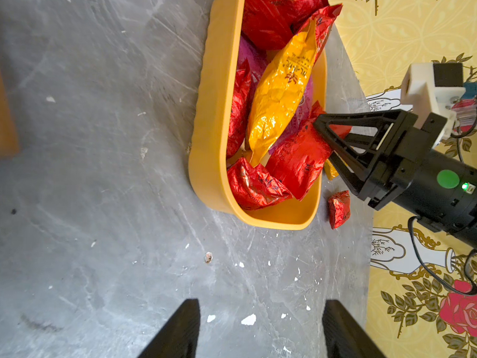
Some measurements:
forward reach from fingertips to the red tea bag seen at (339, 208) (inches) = 12
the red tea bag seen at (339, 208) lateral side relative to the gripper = right
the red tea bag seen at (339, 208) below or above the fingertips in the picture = above
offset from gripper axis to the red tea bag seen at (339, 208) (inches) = right: 6, down: 6
